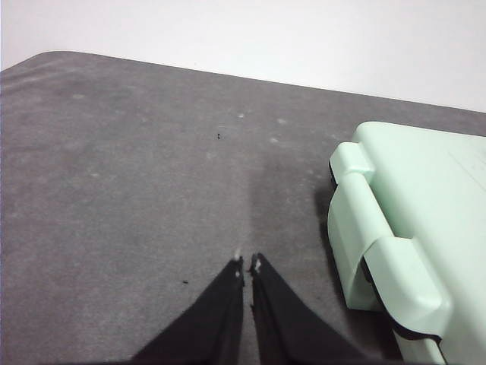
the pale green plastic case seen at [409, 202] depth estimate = 226 millimeters.
